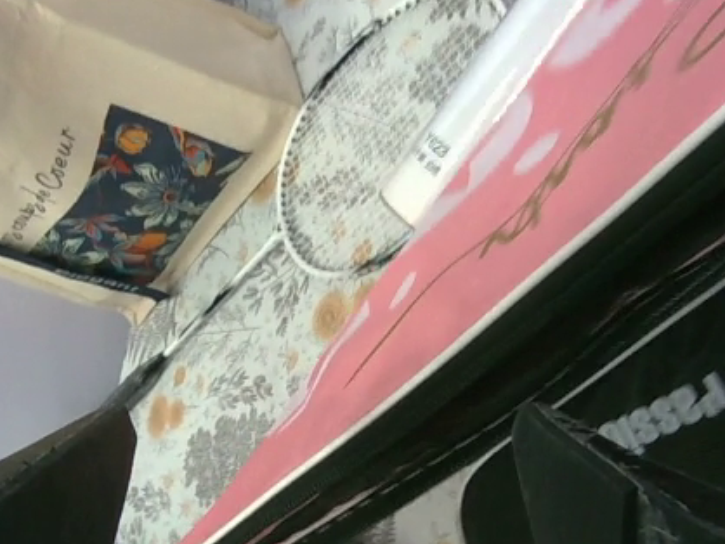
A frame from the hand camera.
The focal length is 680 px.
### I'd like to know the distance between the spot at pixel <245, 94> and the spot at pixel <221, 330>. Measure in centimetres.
~21.4 centimetres

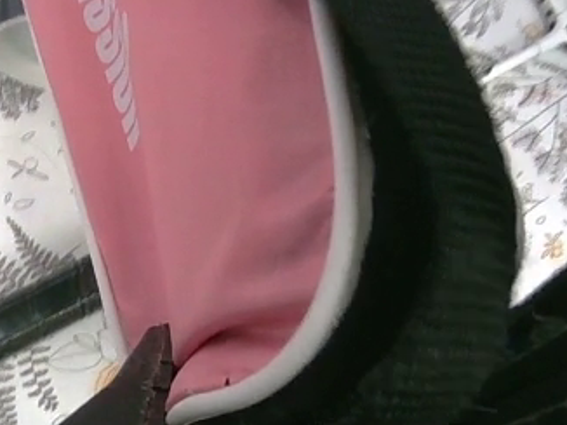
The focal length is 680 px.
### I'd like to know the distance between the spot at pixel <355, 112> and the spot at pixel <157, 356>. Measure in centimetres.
~6.5 centimetres

